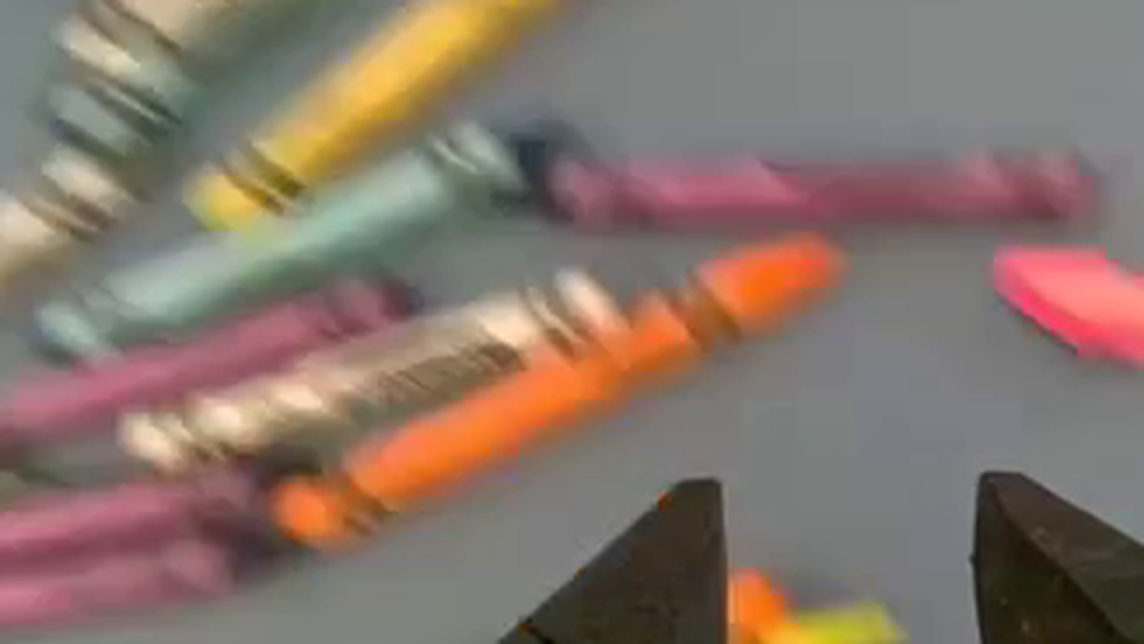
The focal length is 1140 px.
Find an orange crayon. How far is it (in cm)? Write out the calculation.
Location: (753, 285)
Edges: (285, 530), (829, 249)
Apparent span = √((829 − 285)² + (530 − 249)²) = 612 px
Actual span ≈ 9.2 cm
Depth = focal length × actual span / apparent span = 1140 × 9.2 / 612 = 17.1 cm
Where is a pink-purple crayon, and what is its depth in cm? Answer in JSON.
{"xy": [61, 404], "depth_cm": 17.8}
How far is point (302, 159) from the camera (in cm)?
17.9
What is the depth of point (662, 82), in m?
0.18
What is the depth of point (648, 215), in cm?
17.3
